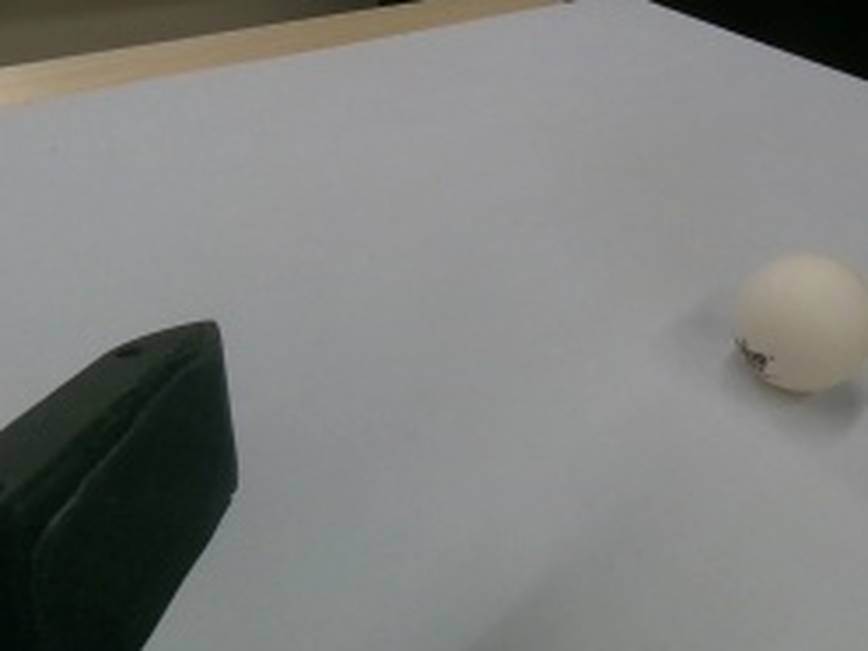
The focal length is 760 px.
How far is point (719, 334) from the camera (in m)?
0.25
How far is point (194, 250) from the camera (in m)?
0.25
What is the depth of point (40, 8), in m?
1.27
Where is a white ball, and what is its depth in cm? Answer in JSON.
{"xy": [806, 306], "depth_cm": 20.6}
